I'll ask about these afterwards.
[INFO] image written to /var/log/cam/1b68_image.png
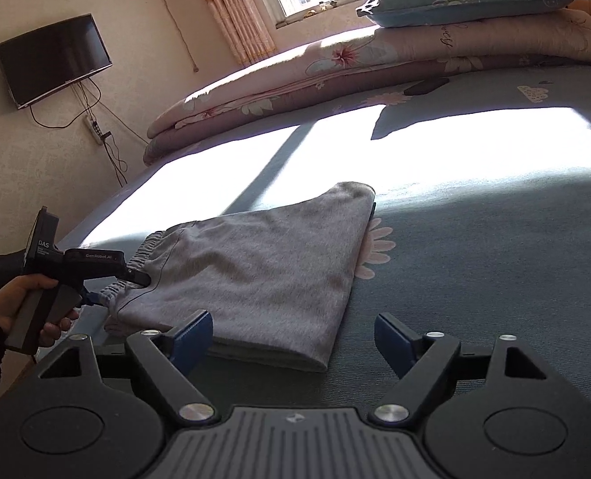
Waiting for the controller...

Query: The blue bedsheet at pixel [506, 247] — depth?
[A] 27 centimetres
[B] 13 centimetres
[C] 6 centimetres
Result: [A] 27 centimetres
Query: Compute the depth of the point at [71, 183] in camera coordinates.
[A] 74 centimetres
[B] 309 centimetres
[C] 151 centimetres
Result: [C] 151 centimetres
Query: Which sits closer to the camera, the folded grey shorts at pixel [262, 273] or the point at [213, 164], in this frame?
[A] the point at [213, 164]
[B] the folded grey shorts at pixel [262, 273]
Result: [B] the folded grey shorts at pixel [262, 273]
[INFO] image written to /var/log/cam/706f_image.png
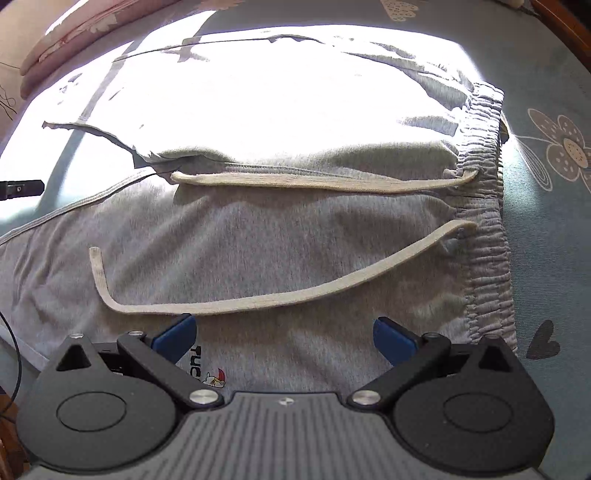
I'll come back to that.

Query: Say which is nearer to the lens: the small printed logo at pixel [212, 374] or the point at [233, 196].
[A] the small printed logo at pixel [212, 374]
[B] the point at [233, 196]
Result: [A] the small printed logo at pixel [212, 374]
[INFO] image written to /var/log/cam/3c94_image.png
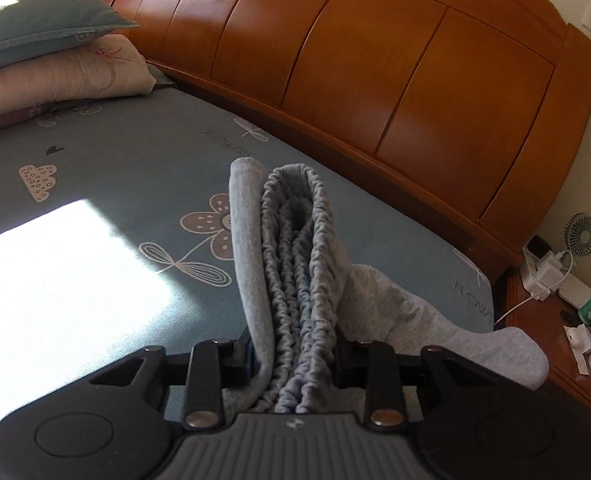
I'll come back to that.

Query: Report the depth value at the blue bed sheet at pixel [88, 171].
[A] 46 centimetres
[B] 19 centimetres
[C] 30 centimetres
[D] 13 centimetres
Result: [A] 46 centimetres
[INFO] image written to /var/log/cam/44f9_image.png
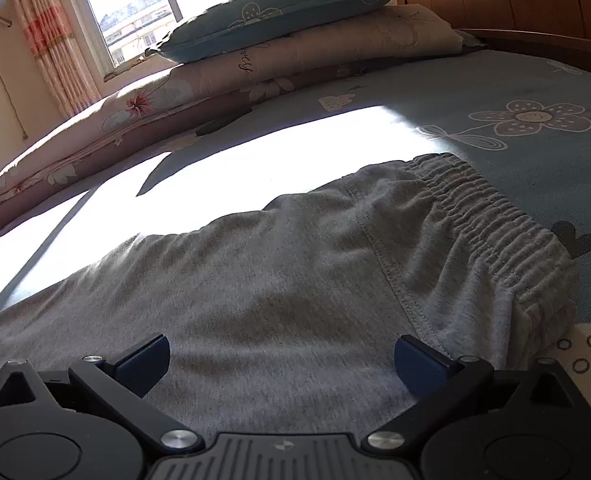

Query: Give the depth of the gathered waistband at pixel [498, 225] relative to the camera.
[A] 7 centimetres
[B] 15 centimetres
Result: [B] 15 centimetres
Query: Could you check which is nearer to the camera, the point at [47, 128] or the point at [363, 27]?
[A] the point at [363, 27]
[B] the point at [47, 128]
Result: [A] the point at [363, 27]
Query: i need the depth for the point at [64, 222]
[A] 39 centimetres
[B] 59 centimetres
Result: [B] 59 centimetres
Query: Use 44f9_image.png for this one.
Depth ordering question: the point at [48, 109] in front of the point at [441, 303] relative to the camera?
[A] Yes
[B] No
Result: [B] No
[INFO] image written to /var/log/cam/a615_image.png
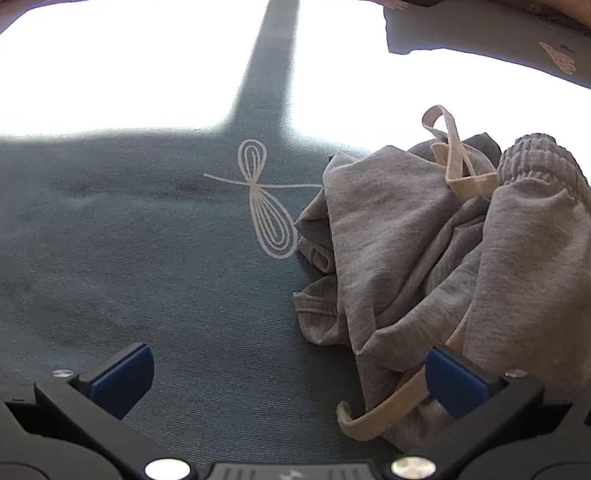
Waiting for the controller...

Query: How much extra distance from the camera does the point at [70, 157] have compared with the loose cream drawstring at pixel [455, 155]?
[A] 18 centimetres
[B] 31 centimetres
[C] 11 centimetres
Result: [C] 11 centimetres
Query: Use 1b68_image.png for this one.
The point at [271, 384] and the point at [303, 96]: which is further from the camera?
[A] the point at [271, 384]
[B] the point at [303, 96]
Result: [B] the point at [303, 96]
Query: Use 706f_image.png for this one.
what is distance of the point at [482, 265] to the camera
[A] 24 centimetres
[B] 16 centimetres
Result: [B] 16 centimetres
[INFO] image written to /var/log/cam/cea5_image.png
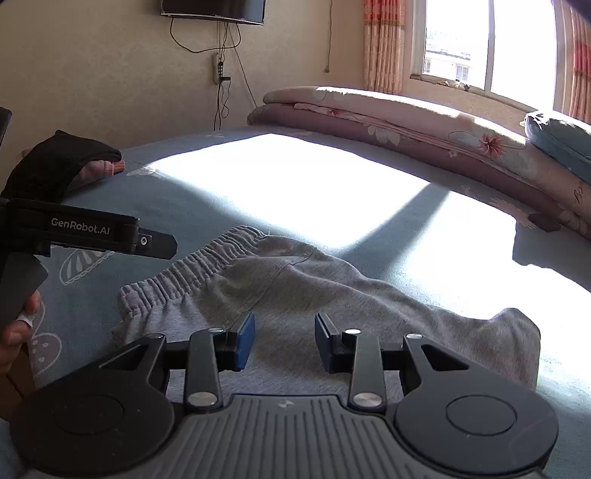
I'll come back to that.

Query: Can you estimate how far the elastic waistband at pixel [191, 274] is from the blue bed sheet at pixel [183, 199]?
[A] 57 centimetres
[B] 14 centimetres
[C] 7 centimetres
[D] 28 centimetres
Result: [D] 28 centimetres
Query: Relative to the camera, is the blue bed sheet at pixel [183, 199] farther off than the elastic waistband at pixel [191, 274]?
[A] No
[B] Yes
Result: [B] Yes
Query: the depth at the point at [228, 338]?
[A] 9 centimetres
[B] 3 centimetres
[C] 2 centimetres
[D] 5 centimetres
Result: [A] 9 centimetres
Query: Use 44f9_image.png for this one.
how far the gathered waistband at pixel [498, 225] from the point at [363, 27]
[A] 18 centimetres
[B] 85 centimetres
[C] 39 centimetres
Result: [B] 85 centimetres
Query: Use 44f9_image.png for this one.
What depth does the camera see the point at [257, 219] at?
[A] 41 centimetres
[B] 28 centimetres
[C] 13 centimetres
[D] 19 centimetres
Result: [B] 28 centimetres
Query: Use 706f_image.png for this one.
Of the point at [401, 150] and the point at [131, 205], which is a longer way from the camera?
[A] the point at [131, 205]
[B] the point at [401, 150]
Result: [A] the point at [131, 205]
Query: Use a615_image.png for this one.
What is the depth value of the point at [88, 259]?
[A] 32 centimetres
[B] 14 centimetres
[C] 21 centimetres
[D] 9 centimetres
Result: [A] 32 centimetres
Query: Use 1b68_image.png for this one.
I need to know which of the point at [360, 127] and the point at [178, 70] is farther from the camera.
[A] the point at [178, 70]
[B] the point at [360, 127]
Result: [A] the point at [178, 70]
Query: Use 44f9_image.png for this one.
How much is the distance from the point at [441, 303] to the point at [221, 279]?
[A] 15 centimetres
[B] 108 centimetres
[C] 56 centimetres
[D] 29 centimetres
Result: [A] 15 centimetres
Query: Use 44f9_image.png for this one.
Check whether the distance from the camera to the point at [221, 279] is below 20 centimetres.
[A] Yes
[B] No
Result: [B] No
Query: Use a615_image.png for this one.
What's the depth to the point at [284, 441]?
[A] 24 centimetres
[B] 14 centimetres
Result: [A] 24 centimetres
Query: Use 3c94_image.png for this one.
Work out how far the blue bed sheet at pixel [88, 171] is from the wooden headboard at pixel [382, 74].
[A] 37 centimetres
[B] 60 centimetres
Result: [B] 60 centimetres
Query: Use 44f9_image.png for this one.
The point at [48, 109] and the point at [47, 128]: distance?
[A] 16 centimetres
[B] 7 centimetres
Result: [A] 16 centimetres
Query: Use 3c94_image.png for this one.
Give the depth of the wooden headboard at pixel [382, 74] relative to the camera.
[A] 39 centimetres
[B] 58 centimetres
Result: [B] 58 centimetres
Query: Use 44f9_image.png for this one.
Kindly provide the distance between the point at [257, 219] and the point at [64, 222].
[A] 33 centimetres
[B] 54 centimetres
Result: [B] 54 centimetres
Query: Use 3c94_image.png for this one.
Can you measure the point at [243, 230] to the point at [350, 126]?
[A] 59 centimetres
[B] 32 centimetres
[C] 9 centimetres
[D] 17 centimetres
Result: [A] 59 centimetres
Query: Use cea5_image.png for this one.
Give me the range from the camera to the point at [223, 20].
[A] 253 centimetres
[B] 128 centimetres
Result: [B] 128 centimetres
